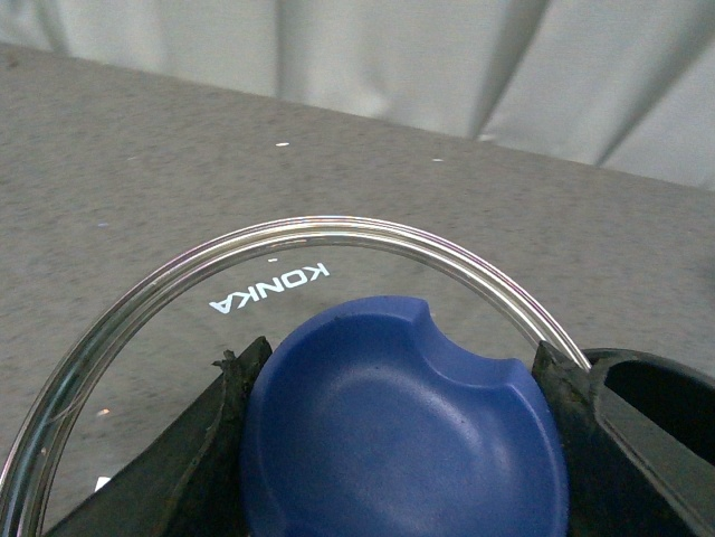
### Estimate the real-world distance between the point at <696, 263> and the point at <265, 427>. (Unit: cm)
Approximately 42cm

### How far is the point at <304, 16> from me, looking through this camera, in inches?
Approximately 14in

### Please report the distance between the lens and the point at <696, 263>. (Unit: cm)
Approximately 37cm

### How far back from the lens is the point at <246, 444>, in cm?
Approximately 8cm

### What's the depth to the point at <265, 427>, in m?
Approximately 0.08m

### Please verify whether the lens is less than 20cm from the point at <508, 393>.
Yes

